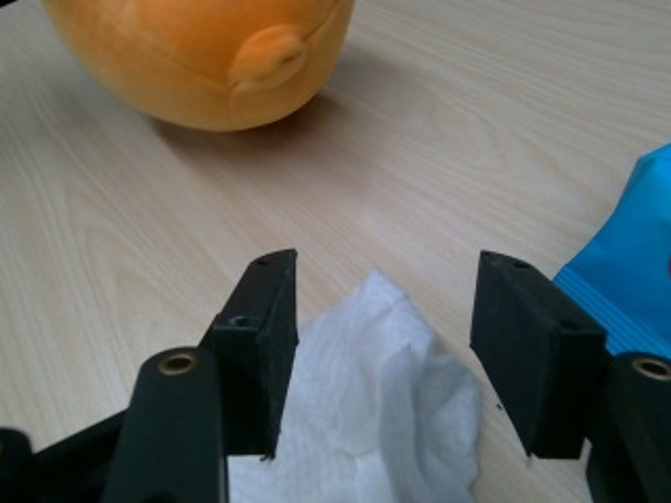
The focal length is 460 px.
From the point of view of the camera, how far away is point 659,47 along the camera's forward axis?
0.805 ft

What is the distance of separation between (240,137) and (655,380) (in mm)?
238

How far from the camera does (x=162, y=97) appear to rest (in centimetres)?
19.8

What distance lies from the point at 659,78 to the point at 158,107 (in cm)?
24.8

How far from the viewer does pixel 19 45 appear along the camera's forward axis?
1.319 ft

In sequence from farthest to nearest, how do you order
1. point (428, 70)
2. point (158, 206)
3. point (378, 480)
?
point (428, 70), point (158, 206), point (378, 480)

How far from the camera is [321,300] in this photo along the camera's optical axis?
184 mm

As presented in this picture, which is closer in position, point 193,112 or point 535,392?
point 535,392

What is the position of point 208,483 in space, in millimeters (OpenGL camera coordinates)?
(-14, -25, -48)

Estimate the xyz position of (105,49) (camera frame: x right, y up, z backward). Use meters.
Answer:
(-0.094, 0.083, -0.187)

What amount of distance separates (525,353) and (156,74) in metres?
0.178

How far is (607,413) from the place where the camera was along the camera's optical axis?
64 mm

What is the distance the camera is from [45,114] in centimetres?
31.8

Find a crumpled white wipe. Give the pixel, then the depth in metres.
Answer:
[370,418], 0.132 metres

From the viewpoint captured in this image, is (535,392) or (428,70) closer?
(535,392)

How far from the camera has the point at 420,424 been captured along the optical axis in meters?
0.134

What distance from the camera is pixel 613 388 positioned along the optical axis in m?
0.063

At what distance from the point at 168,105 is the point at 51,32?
305 millimetres
